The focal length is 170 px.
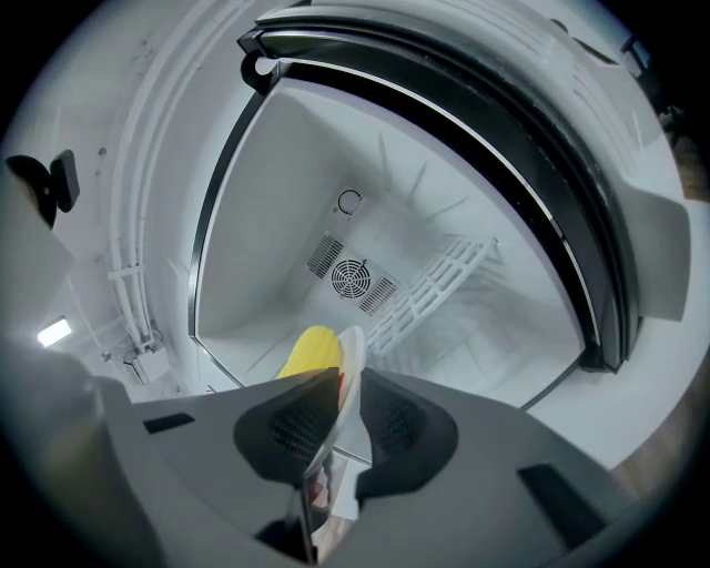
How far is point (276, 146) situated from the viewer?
140mm

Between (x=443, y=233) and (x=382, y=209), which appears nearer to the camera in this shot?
(x=443, y=233)

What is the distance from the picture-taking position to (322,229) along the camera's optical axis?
331mm

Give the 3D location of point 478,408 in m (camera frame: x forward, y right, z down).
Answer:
(0.048, 0.052, 0.050)

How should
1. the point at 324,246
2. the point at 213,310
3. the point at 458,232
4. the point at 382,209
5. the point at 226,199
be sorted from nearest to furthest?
the point at 226,199 → the point at 458,232 → the point at 213,310 → the point at 382,209 → the point at 324,246

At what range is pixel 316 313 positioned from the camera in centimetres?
39.8

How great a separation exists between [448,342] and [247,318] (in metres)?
0.43

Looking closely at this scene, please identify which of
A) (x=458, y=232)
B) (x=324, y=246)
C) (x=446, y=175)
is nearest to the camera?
(x=446, y=175)

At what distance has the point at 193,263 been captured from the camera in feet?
0.55

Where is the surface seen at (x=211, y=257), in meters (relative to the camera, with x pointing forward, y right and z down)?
(0.170, -0.169, -0.033)

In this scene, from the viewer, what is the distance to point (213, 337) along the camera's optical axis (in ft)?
0.80

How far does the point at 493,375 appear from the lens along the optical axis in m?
0.19

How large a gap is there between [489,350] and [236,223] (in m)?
0.41

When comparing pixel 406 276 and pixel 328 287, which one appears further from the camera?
pixel 328 287

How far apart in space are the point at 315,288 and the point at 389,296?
16.6 cm

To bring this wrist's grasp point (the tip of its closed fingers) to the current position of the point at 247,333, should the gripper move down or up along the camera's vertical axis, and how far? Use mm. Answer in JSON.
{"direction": "down", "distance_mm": 43}

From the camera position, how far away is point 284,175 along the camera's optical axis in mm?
181

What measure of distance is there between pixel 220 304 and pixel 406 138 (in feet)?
1.05

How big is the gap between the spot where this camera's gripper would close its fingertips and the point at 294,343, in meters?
0.28

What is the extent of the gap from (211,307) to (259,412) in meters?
0.25

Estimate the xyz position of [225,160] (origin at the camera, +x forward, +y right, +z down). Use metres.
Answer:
(0.117, -0.120, -0.121)

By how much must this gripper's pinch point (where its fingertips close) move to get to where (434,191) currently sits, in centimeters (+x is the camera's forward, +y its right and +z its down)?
(2.9, 8.6, -14.1)

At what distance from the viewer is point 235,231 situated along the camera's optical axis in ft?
0.59

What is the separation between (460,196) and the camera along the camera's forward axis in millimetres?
109

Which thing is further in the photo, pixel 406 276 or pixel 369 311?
pixel 369 311

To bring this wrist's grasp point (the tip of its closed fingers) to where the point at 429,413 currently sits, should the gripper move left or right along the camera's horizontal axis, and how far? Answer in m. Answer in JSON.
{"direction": "right", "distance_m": 0.040}

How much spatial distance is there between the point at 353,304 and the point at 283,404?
30.8cm
